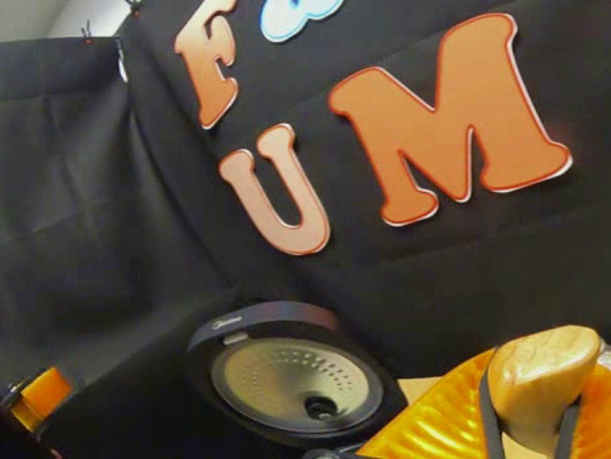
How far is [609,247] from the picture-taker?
556 mm

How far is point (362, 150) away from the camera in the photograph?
760mm

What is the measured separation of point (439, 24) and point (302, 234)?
568mm

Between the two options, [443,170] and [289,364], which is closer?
[289,364]

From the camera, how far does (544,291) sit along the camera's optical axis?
2.163ft

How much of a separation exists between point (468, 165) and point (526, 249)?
0.643 ft

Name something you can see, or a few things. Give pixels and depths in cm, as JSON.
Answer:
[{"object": "wooden spoon", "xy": [542, 384], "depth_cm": 9.2}]

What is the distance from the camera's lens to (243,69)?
0.877 meters

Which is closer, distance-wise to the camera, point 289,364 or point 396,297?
point 289,364

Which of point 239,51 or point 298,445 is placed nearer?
point 298,445

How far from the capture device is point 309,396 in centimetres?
49.5

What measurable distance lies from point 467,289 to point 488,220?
17.4cm

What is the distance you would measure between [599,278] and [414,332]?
1.389 ft

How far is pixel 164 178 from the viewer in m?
1.186

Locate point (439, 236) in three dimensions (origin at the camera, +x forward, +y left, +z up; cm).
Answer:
(73.6, -24.2, -1.4)

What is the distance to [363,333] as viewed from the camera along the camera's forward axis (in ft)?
3.220

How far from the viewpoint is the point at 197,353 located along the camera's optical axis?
43.2 centimetres

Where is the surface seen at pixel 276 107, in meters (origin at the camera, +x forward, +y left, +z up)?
(0.849, 0.073, 0.273)
